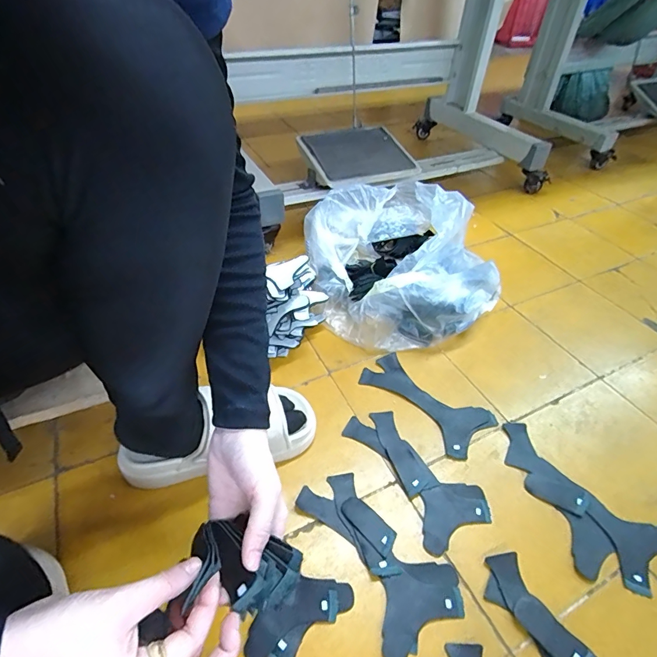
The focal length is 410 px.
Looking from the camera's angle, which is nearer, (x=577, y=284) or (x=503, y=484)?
(x=503, y=484)

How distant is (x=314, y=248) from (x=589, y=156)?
34.31 inches

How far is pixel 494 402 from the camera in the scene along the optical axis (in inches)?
24.16

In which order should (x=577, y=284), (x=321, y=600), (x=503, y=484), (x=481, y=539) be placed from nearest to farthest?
(x=321, y=600)
(x=481, y=539)
(x=503, y=484)
(x=577, y=284)

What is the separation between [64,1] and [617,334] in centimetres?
83.8

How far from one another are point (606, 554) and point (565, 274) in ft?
1.738

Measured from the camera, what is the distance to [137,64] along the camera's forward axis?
0.190m

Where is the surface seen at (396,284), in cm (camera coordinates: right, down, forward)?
(10.9, -7.0, 65.0)

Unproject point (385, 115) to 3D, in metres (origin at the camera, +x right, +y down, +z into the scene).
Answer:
(0.201, -0.746, 1.421)

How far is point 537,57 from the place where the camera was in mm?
1179

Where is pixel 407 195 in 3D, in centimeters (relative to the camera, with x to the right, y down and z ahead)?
(16.8, -28.4, 86.5)

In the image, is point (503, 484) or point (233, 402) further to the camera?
point (503, 484)

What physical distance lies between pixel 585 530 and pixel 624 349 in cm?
34.3

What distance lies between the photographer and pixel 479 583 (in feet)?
1.463

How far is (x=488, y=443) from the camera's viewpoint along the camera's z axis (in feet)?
1.864

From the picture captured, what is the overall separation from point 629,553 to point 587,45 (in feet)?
4.234

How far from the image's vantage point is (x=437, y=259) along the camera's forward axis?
2.237 ft

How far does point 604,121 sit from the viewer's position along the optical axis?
1.085 m

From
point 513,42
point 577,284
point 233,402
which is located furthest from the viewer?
point 513,42

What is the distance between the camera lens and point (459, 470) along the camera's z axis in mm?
539

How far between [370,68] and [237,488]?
109.9 centimetres

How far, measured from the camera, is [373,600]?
43.4 cm

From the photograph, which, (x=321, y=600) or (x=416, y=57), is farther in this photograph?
(x=416, y=57)
